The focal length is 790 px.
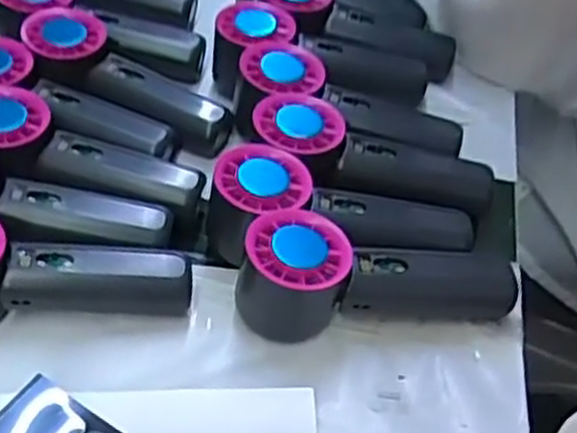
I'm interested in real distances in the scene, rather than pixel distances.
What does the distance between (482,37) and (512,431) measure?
34.5 cm

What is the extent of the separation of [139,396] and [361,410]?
4.54 inches

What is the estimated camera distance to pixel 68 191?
0.46 meters

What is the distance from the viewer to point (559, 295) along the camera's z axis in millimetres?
734

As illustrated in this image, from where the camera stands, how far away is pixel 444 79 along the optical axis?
0.62 meters

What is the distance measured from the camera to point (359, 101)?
0.55m

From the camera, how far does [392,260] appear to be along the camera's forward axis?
0.44 m

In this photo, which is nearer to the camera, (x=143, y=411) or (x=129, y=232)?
(x=143, y=411)

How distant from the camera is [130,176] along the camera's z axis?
47.9cm

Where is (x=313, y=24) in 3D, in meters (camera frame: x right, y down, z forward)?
(0.017, -0.139, 0.597)

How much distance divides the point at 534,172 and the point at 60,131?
1.373 ft

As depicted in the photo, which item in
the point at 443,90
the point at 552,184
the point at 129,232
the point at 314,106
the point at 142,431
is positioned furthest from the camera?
the point at 552,184

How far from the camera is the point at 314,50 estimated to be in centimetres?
57.4

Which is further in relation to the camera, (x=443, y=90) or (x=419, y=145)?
(x=443, y=90)

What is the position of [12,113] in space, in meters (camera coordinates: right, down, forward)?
(-0.170, -0.063, 0.483)

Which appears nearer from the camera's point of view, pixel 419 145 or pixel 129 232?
pixel 129 232

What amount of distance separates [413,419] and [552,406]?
19.83 inches

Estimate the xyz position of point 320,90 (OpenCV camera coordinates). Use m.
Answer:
(0.020, -0.083, 0.538)

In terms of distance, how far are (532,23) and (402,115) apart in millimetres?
143

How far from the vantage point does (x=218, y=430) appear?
0.39 metres

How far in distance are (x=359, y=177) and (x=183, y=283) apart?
13.9 centimetres

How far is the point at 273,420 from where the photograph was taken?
39.2 cm

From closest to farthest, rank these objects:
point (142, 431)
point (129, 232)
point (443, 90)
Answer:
1. point (142, 431)
2. point (129, 232)
3. point (443, 90)
